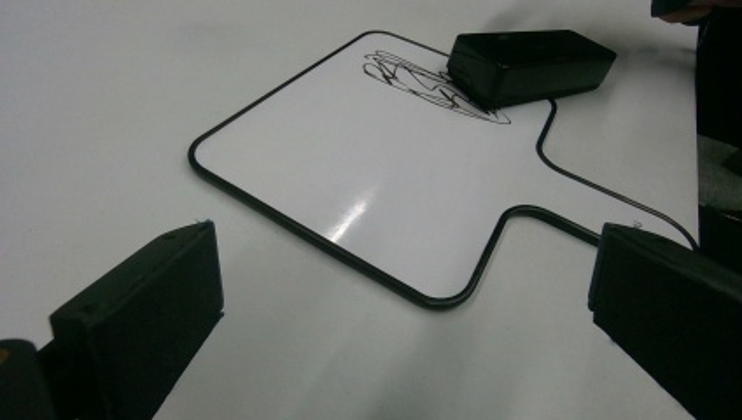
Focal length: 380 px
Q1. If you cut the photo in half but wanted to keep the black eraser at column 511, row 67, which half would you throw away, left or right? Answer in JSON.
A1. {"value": "left"}

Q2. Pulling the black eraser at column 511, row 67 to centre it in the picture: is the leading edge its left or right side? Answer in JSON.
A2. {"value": "left"}

